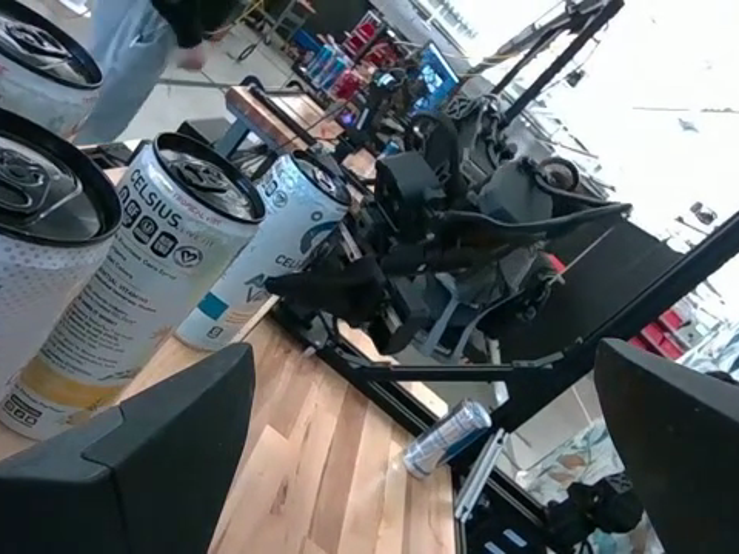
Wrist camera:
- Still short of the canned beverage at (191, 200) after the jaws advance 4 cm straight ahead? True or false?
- true
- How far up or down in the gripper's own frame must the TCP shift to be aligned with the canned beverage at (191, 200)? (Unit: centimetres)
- up by 2.0 cm
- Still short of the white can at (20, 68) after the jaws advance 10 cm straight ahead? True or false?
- false
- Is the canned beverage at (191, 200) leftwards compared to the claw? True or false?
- true
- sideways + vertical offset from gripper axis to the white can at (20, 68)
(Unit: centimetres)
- left by 13.3 cm; up by 6.6 cm
